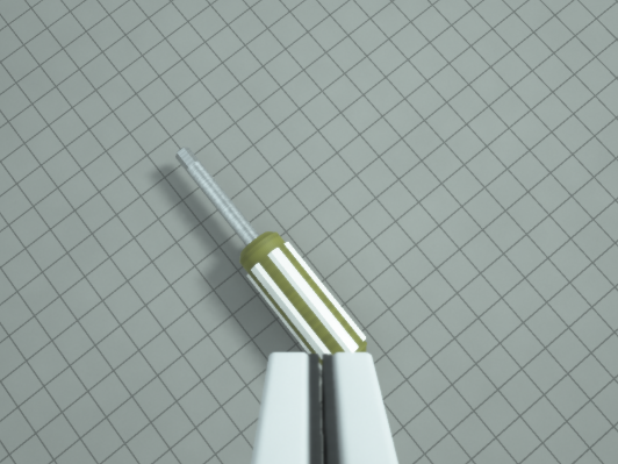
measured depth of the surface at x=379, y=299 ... 10.1 inches
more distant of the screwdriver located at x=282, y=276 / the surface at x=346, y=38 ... The surface at x=346, y=38
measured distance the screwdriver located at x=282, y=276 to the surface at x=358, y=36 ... 5.4 inches
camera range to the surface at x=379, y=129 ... 10.6 inches
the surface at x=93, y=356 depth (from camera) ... 10.0 inches
